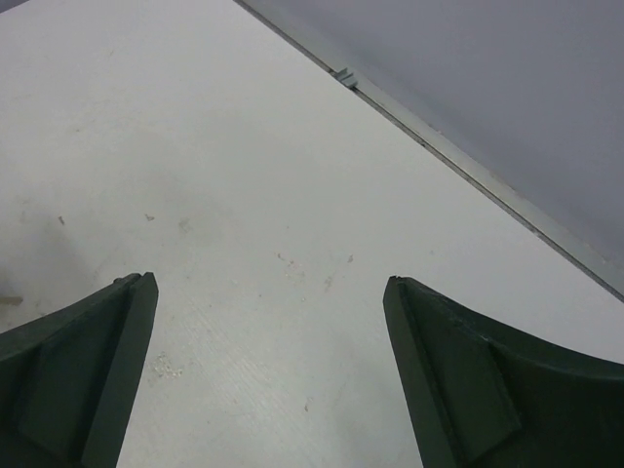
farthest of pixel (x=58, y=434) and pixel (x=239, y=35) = Pixel (x=239, y=35)
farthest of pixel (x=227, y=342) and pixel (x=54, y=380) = Pixel (x=227, y=342)
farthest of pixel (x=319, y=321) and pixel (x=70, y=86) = Pixel (x=70, y=86)
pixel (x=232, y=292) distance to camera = 38 cm
